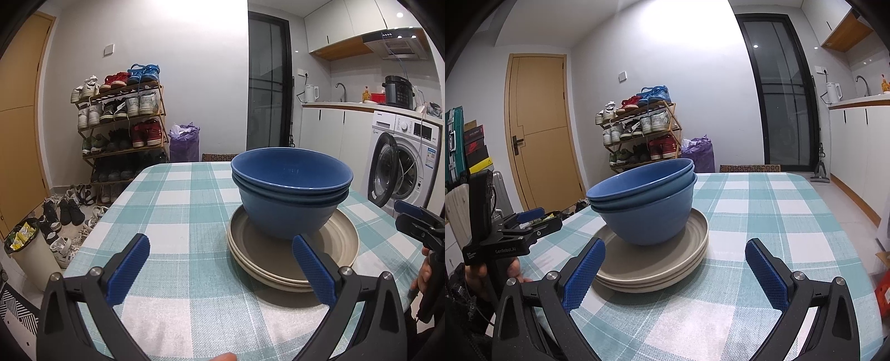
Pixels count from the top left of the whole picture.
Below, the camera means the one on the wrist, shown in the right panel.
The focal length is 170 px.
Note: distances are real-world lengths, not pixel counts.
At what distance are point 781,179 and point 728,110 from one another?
3.272 feet

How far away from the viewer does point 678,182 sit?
218mm

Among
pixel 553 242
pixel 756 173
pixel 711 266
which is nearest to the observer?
pixel 711 266

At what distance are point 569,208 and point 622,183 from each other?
2.260m

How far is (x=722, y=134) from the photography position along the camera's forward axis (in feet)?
4.629

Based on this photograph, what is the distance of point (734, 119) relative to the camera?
1320 millimetres

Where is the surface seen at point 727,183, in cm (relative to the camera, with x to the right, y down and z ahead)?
(18.5, -2.9, 60.0)

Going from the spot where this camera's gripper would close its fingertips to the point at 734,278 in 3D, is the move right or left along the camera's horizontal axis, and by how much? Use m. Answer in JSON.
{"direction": "right", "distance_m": 0.082}

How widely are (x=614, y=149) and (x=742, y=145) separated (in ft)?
4.349

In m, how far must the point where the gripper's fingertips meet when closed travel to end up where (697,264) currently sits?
0.109

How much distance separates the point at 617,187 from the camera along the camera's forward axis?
338 millimetres

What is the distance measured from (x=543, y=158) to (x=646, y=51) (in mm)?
1827

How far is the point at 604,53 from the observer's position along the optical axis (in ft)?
4.907

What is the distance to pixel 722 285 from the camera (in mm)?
202

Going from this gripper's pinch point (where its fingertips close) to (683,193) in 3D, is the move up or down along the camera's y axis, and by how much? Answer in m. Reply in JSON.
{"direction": "up", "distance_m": 0.034}

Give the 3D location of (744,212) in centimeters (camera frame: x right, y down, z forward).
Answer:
(16.5, 5.0, 38.2)

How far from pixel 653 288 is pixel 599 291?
102 millimetres

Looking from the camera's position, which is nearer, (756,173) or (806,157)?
(756,173)

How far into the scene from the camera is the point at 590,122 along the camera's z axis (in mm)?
1976

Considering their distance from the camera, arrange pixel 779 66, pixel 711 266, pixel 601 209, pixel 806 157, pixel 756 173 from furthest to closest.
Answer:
1. pixel 806 157
2. pixel 779 66
3. pixel 756 173
4. pixel 711 266
5. pixel 601 209

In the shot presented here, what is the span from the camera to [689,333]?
0.139 m

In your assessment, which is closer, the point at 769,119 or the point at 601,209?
the point at 601,209

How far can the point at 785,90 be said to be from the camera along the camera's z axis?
1.545 metres

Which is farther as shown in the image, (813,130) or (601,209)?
(813,130)

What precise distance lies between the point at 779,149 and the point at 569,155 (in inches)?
115.10

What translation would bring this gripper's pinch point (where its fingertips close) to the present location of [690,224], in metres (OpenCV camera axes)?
(0.026, 0.025, 0.185)

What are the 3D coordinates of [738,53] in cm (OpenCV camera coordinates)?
(55.4, -121.3, 105.2)
